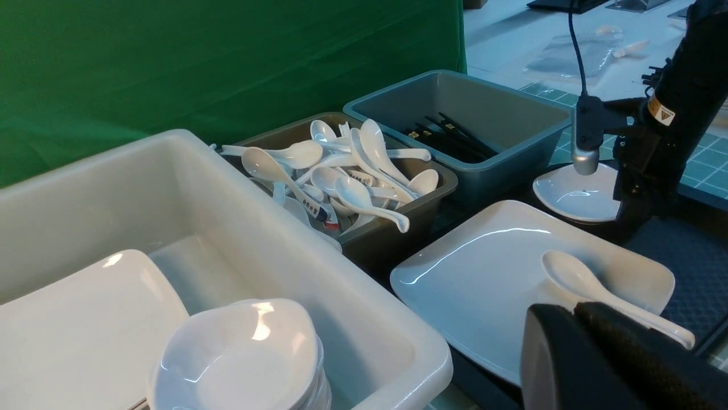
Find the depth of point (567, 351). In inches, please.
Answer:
About 3.8 inches from the camera.
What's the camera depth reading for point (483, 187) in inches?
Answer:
26.8 inches from the camera.
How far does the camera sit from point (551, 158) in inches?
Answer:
It's about 32.0 inches away.
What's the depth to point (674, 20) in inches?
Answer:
About 51.3 inches from the camera.
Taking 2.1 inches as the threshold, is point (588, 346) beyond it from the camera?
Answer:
yep
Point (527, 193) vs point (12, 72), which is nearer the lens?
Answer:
Point (12, 72) sits closer.
